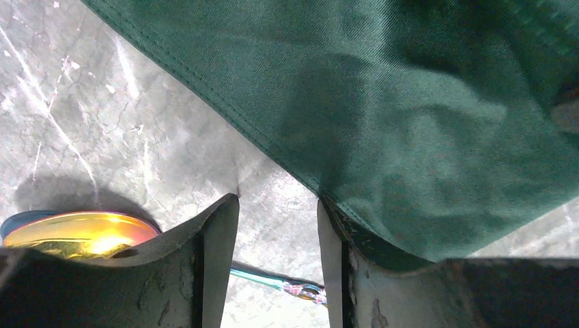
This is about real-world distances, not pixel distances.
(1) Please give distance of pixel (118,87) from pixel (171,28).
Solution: I'd say 37 millimeters.
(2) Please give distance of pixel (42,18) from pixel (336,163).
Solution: I'd say 136 millimeters.
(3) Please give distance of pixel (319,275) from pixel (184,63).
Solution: I'd say 142 millimeters.
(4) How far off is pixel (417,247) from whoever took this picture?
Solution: I'd say 163 millimeters.
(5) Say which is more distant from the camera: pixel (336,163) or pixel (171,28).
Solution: Probably pixel (336,163).
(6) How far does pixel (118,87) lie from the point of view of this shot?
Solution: 128 millimeters, roughly.
